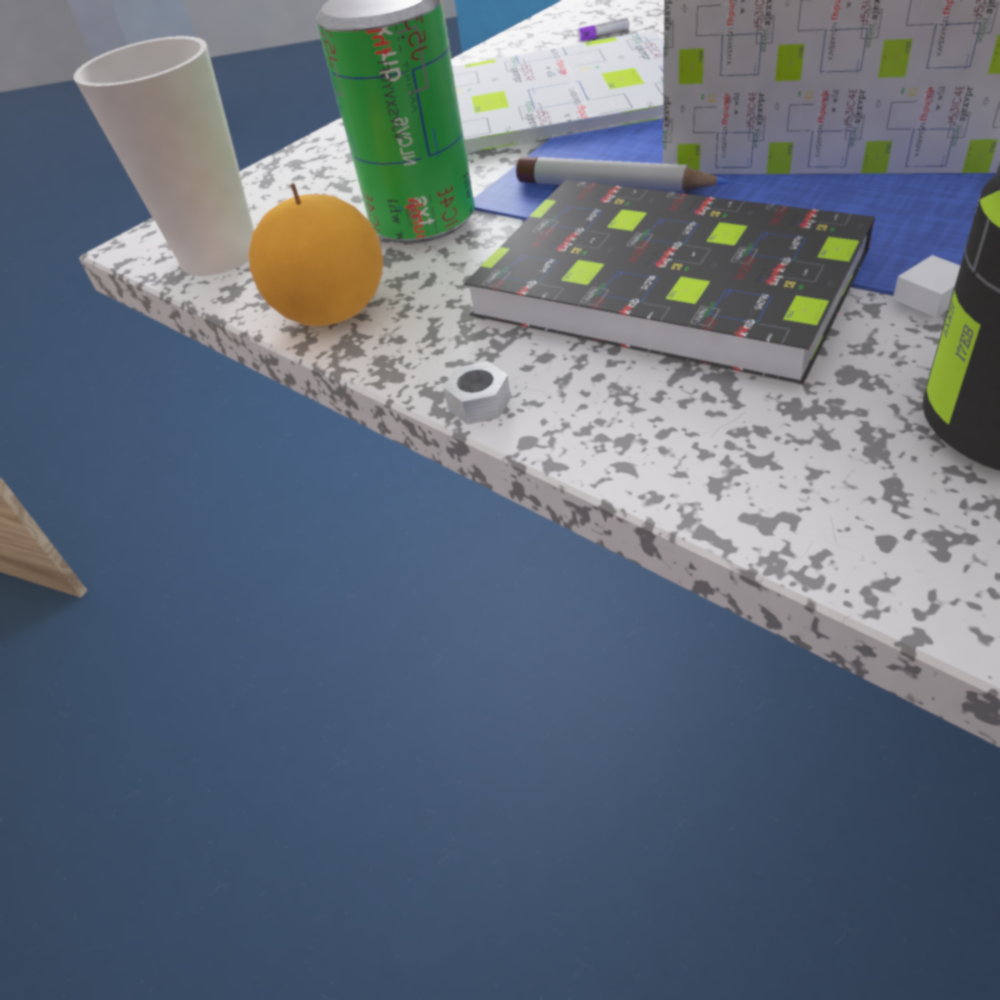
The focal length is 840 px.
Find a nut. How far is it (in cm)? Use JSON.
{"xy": [478, 402], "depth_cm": 37.1}
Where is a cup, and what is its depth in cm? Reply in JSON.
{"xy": [174, 147], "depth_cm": 45.1}
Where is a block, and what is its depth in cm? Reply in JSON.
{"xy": [927, 286], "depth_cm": 38.2}
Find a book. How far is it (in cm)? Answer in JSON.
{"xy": [561, 91], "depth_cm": 61.2}
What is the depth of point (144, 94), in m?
0.428
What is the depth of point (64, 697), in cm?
112.8
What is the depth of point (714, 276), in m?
0.398
